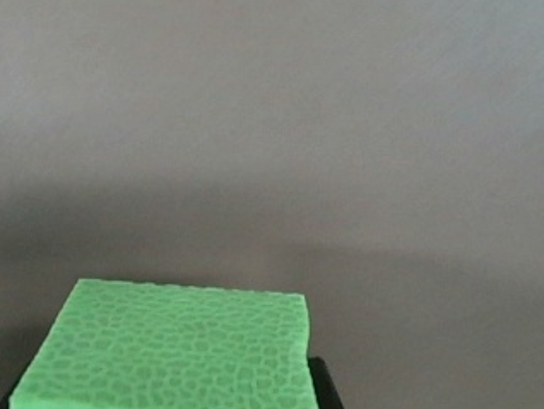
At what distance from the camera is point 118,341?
15.3 centimetres

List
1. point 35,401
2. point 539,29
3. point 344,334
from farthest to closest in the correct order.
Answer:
point 344,334 > point 539,29 > point 35,401

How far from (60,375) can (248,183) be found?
0.432 feet

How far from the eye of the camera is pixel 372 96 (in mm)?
248

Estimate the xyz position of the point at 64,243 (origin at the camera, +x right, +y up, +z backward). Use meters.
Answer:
(-0.085, -0.016, -0.266)

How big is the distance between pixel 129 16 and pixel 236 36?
4.4 centimetres

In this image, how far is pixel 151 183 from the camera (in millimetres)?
259

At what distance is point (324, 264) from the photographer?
0.846ft

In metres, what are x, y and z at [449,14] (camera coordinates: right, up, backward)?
(0.064, 0.070, -0.242)

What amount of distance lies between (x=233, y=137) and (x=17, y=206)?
94 mm

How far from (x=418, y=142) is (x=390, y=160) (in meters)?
0.012

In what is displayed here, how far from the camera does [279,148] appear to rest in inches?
9.96

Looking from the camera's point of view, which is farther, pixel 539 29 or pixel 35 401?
pixel 539 29

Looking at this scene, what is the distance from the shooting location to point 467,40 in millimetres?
242

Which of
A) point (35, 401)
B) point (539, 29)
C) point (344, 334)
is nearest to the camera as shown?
point (35, 401)

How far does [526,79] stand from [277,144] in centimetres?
9.3

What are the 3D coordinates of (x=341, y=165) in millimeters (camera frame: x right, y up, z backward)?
(26, 15, -252)

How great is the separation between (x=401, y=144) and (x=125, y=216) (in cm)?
11.0

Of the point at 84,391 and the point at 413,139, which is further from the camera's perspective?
the point at 413,139

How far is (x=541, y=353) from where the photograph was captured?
25.5cm

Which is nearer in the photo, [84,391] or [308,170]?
[84,391]

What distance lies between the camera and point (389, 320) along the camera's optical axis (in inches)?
10.18

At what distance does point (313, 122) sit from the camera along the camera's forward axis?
251mm
